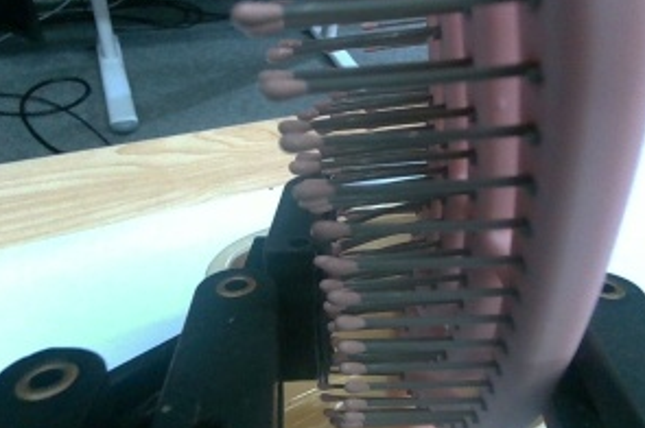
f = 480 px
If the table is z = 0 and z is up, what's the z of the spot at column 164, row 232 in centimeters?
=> ~0.0 centimeters
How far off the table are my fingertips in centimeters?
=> ~13.2 centimeters
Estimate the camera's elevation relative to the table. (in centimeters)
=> ~21.4 centimeters
